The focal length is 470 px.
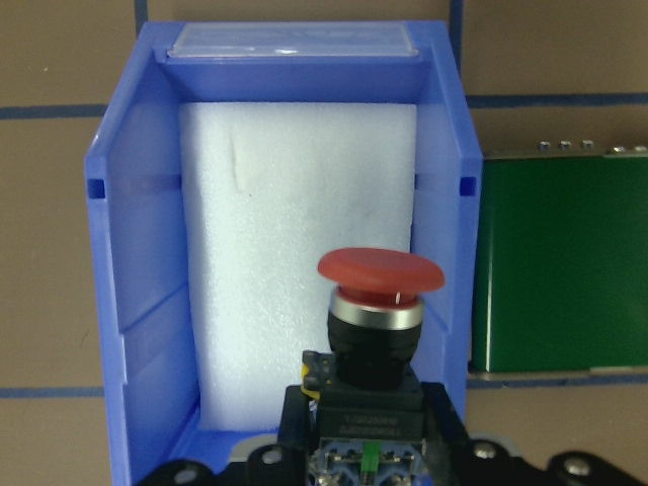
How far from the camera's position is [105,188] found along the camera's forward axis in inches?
9.77

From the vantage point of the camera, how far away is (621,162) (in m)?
0.307

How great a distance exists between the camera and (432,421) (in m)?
0.134

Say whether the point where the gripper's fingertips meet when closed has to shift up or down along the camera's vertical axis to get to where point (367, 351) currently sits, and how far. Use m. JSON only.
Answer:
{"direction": "up", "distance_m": 0.026}

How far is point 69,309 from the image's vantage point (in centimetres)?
39.6

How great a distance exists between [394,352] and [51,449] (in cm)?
41.5

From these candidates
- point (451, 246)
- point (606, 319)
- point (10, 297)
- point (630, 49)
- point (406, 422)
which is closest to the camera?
point (406, 422)

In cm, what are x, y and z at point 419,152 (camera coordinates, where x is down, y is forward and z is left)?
(-6.5, 33.2, -6.6)

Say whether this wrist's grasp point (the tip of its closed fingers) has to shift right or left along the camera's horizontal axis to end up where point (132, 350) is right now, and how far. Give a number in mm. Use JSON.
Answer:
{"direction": "left", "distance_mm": 124}

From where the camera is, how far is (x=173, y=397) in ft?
1.105

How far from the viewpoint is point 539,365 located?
1.079 ft

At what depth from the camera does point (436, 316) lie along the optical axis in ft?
0.884

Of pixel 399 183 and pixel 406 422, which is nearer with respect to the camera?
pixel 406 422

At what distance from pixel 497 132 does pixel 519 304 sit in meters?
0.140

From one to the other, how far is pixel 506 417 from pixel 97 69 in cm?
44.7

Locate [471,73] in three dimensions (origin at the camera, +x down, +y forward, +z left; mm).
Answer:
(-133, 365, -112)

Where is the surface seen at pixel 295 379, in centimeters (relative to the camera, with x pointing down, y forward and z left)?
(10.6, 37.2, 2.5)

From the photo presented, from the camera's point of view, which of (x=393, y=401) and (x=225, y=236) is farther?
(x=225, y=236)

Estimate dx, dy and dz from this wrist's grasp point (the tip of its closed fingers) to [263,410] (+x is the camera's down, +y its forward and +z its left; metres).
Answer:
(0.075, 0.216, 0.063)

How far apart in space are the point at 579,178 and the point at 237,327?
0.265 meters

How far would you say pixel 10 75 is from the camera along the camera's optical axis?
1.196ft

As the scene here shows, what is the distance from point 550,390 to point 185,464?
38.8 cm

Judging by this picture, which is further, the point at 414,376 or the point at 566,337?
the point at 566,337

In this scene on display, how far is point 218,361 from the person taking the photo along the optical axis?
369 millimetres

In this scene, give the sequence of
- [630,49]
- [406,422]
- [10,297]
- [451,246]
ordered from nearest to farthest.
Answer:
[406,422] → [451,246] → [630,49] → [10,297]

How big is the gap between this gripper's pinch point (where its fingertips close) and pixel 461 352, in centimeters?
11.3

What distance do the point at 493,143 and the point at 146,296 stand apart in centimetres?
28.2
